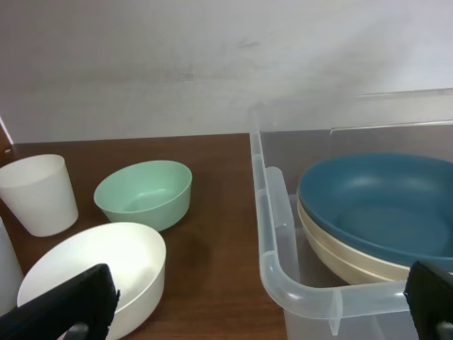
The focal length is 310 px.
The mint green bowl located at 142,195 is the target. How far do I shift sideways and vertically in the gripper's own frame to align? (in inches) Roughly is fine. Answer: 7 inches left; 6 inches down
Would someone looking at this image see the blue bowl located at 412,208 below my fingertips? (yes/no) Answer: no
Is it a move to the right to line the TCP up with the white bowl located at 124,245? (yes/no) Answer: no
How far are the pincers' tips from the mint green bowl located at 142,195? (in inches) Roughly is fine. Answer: approximately 15 inches
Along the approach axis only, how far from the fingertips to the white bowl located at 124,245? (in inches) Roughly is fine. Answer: approximately 7 inches
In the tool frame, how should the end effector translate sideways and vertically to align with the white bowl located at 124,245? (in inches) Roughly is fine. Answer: 6 inches left; 5 inches down
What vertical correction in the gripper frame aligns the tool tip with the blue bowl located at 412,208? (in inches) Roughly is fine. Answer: 5 inches down
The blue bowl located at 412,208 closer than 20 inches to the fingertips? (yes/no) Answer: yes
